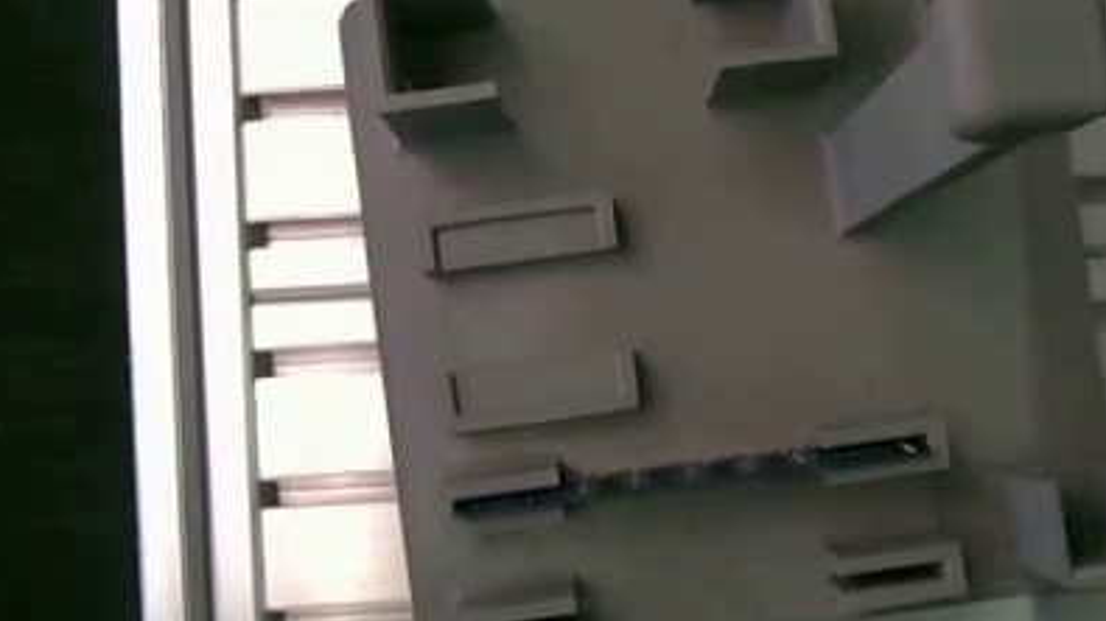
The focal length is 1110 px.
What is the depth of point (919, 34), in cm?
33.9
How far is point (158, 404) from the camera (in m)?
0.337
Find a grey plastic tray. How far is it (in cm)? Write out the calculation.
Location: (704, 409)
Endpoints: (381, 334), (1078, 246)
Apparent size = sqrt((1078 - 381)^2 + (334 - 246)^2) = 703 px
Real size: about 21.4 cm
Distance = focal length * real size / apparent size = 1110 * 21.4 / 703 = 33.8 cm
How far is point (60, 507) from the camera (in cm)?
112.8
